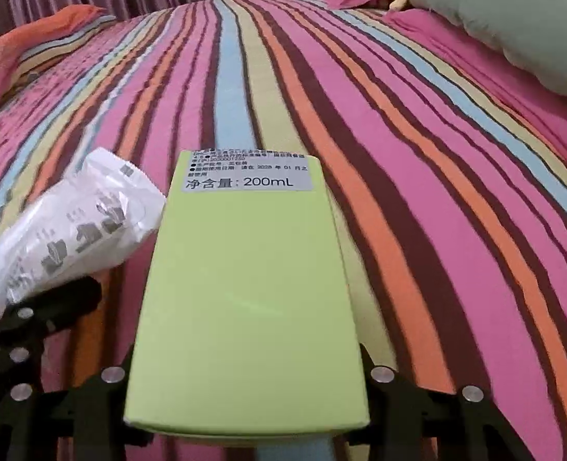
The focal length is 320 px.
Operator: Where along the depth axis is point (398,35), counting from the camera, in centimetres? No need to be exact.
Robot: 46cm or so.
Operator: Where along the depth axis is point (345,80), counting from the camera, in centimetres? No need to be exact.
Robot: Somewhere near 33cm.
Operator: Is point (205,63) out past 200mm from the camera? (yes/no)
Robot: yes
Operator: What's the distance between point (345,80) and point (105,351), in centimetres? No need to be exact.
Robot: 35cm
